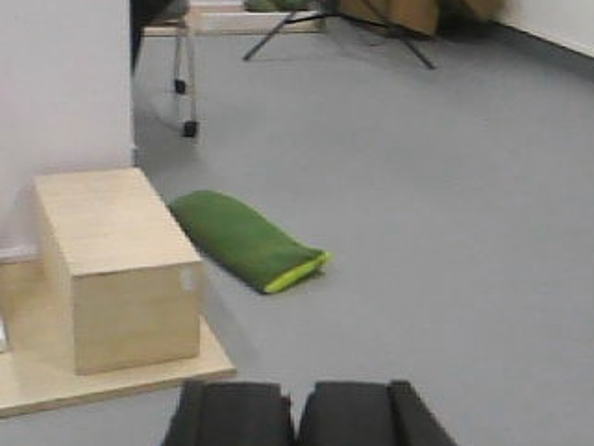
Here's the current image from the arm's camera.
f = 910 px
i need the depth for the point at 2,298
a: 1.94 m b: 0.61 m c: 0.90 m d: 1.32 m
a

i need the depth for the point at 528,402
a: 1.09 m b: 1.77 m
b

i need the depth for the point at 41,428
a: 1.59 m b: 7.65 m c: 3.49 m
a

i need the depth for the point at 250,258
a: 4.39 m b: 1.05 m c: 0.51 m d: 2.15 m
d

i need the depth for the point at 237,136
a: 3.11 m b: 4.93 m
a

